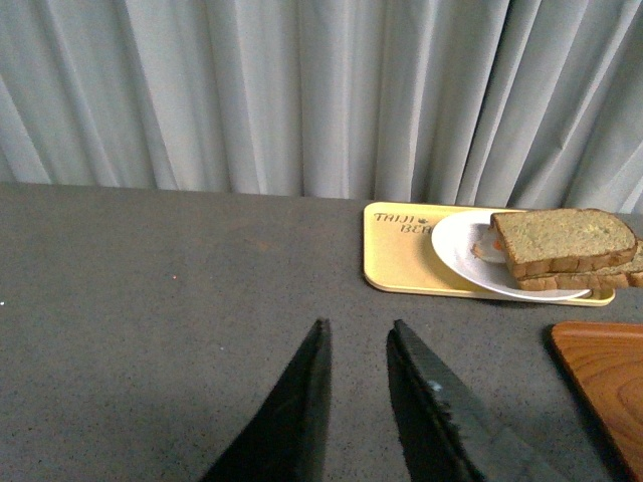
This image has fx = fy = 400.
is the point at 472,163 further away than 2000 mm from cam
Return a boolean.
False
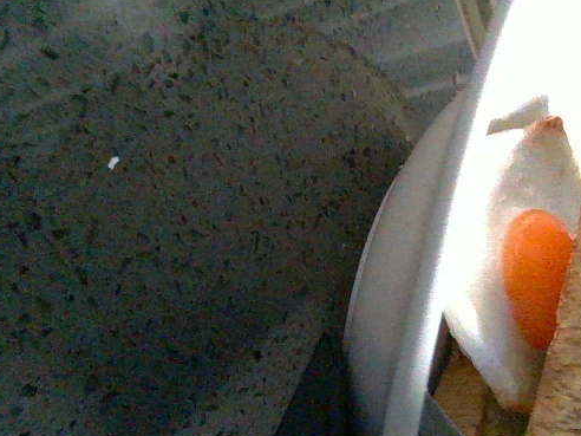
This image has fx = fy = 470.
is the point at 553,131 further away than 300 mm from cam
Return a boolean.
False
